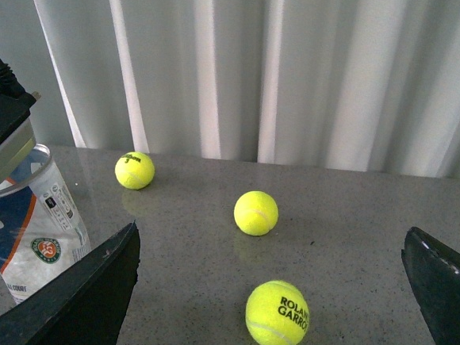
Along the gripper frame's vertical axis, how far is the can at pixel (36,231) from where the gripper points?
Down 11.6 centimeters
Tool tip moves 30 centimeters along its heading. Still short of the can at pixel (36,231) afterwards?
No
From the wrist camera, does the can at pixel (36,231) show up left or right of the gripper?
Left
